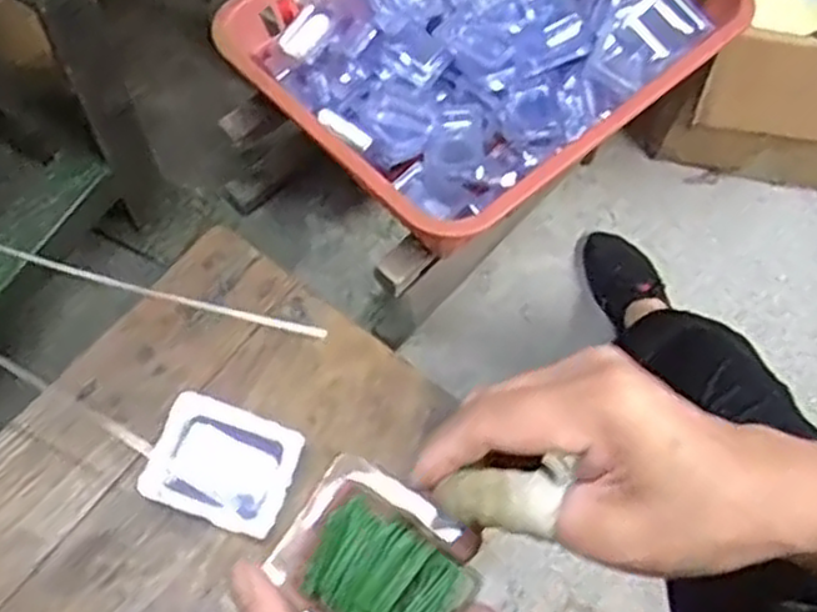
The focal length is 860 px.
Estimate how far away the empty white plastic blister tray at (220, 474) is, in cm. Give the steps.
Edges: (158, 438), (287, 492)
Actual size ~ 8.9 cm
Size in pixels = sqrt((287 - 158)**2 + (492 - 438)**2) = 140 px
Distance = focal length * actual size / size in pixels = 860 * 8.9 / 140 = 54.7 cm
